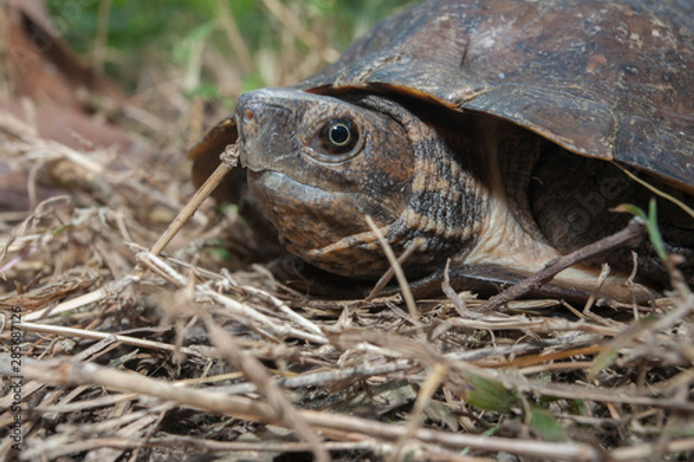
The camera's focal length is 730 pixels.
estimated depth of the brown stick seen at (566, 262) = 185 millimeters.
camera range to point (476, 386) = 162 millimeters.
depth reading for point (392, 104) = 223 millimeters.
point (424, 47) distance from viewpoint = 237 millimeters.
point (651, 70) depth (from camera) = 222 millimeters.
